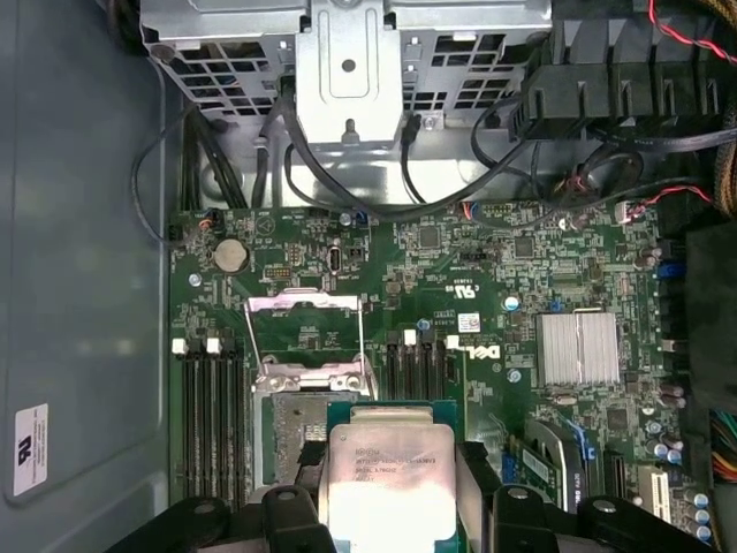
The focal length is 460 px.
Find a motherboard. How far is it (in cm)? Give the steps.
Position in the image: (308, 308)
Opposite edges: (171, 346), (666, 367)
Apparent size = √((666 − 171)² + (367 − 346)²) = 495 px
True size ≈ 29.5 cm
Depth = focal length × true size ÷ apparent size = 460 × 29.5 ÷ 495 = 27.4 cm
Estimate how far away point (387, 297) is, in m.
0.281
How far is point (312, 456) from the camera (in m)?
0.141
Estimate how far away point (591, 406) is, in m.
0.274
